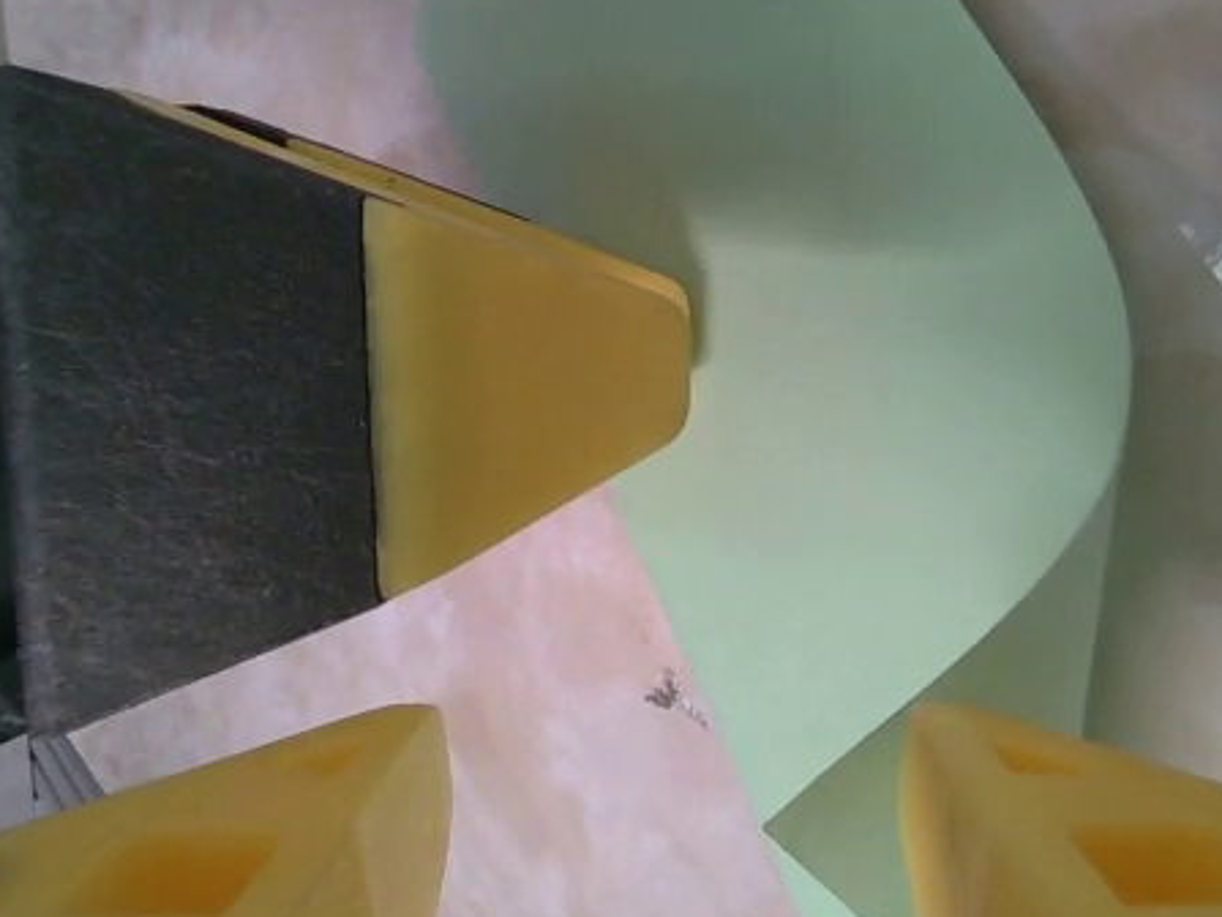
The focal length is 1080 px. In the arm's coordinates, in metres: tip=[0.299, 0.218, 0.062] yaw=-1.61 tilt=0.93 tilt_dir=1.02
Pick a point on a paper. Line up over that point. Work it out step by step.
Paper: at (705, 64)
Where the gripper would land: (1013, 630)
Offset right in the image ≈ -0.050 m
Offset up in the image ≈ 0.075 m
Image right, in the arm's axes = (cos(yaw), sin(yaw)) = (cos(-1.61), sin(-1.61)) = (-0.039, -0.999)
Image up, in the arm's axes = (-sin(yaw), cos(yaw)) = (0.999, -0.039)
Move = offset right × image right + offset up × image up = -0.050 × (-0.039, -0.999) + 0.075 × (0.999, -0.039) = (0.077, 0.047) m
New position = tip + move = (0.299, 0.218) + (0.077, 0.047) = (0.376, 0.265) m
Length of the move = √(0.077² + 0.047²) = 0.090 m
Already lined up (within 0.02 m)? 0.090 ≥ 0.02, so no
